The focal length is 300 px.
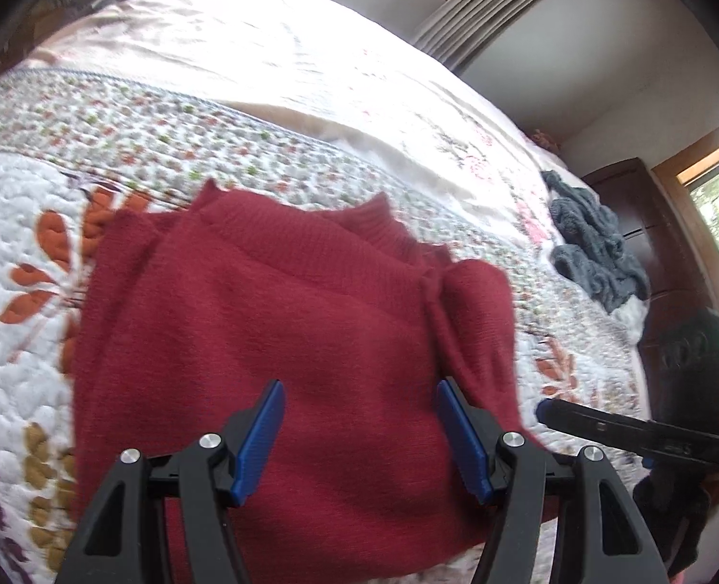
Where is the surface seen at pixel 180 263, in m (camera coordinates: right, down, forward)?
(-0.113, -0.019, 0.161)

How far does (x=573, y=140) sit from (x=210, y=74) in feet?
6.907

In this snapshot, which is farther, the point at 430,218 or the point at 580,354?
the point at 580,354

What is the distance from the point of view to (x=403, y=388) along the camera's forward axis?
0.694 ft

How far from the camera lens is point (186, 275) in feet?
0.534

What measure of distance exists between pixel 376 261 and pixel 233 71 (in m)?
0.361

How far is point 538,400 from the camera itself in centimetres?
34.5

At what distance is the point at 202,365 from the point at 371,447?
0.384 ft

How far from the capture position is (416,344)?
0.240 m

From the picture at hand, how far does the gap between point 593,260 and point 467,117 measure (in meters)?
0.583

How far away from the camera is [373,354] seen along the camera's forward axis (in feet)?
0.691

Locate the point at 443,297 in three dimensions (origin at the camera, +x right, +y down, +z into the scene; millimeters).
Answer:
(76, 5, 260)

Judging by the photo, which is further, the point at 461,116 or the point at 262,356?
the point at 461,116

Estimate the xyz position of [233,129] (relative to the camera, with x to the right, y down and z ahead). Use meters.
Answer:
(-0.135, -0.176, 0.262)

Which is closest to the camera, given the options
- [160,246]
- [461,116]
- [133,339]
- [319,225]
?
[133,339]

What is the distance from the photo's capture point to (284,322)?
0.190m

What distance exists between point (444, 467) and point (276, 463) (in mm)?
130

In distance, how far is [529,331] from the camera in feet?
1.308

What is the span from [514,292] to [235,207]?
40.8cm

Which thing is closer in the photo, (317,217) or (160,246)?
(160,246)

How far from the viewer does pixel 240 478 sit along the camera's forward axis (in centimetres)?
6.4

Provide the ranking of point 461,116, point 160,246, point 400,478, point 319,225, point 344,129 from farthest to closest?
point 461,116 → point 344,129 → point 319,225 → point 400,478 → point 160,246

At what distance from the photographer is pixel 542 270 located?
0.494 m
